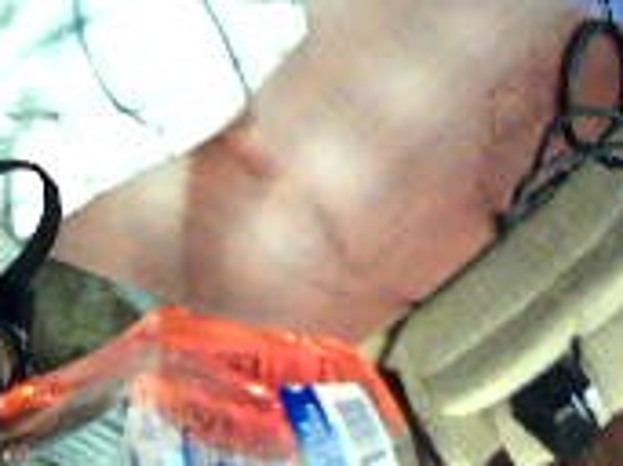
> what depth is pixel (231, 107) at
154 millimeters, roughly.
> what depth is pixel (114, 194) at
175 millimeters, roughly.
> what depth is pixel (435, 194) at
238 millimeters, roughly.
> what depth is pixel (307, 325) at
305 millimeters, roughly.
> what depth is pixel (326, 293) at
280 millimeters, roughly.
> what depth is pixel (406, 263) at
279 millimeters, roughly.
